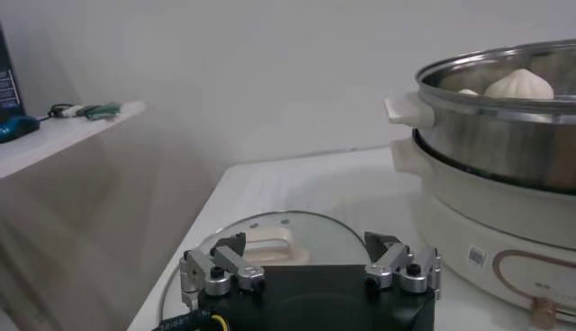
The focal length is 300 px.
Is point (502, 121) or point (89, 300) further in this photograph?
point (89, 300)

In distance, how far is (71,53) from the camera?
2.221 feet

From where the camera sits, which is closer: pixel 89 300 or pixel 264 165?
pixel 264 165

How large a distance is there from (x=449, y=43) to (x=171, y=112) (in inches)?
25.36

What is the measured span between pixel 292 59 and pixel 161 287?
504 mm

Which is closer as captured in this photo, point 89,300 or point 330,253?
point 330,253

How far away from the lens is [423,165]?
0.333m

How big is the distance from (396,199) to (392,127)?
0.243 meters

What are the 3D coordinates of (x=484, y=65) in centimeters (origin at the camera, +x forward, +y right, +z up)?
(41.9, 27.7, 14.7)

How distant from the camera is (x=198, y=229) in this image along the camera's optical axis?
532mm

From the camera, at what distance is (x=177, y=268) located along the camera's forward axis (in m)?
0.446

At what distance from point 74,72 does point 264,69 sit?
45.7 centimetres

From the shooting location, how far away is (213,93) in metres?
0.694

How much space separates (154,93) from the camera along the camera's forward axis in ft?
2.309

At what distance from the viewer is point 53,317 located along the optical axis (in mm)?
1115

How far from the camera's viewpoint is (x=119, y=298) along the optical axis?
104.0 centimetres

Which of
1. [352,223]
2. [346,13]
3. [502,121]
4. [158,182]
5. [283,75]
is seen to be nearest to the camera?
[502,121]

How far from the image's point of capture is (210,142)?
0.750 m

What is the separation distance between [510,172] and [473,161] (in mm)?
31

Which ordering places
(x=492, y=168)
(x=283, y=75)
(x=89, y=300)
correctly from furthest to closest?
(x=89, y=300) > (x=283, y=75) > (x=492, y=168)

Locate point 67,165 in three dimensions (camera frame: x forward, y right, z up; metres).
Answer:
(0.808, -0.616, 0.009)

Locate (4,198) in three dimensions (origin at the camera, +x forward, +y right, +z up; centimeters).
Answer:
(87.4, -85.3, -8.9)

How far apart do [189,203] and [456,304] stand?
0.699 m
